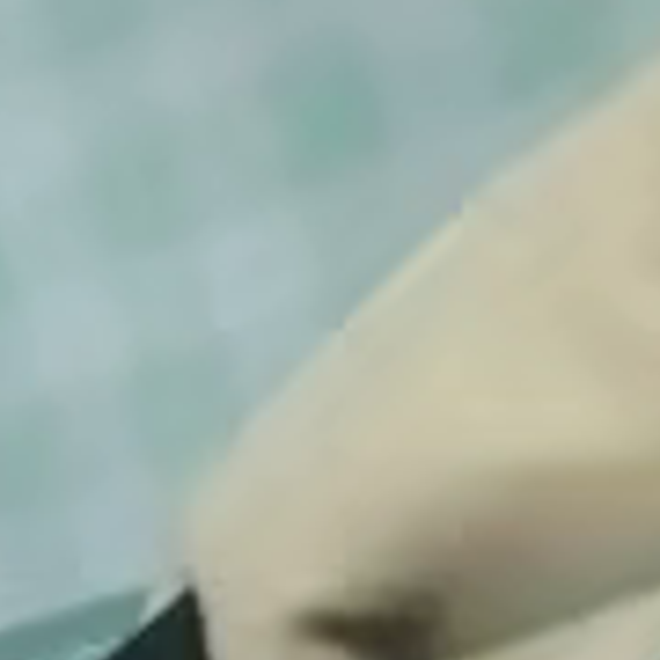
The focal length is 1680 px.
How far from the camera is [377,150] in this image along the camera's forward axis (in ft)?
1.88

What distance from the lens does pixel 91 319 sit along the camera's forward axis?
2.033ft

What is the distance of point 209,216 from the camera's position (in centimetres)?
59.9

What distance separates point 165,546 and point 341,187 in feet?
0.48

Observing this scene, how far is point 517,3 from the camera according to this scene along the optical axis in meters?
0.55

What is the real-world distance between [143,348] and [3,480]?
3.15 inches

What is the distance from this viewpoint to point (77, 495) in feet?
2.05

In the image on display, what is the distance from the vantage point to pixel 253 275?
1.945 ft

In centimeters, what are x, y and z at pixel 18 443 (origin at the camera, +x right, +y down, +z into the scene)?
(-11.8, 4.3, 63.4)

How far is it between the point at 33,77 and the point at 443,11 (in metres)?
0.16

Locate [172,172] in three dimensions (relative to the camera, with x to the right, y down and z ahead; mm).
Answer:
(-57, -57, 604)

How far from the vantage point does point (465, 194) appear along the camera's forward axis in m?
0.56

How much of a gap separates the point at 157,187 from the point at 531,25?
0.483ft

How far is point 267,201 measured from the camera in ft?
1.93

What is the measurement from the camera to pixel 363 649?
15.6 cm

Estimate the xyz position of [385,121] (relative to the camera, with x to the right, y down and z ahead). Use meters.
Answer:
(0.019, -0.071, 0.571)

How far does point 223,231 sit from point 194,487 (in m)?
0.09

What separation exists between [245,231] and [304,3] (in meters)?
0.08
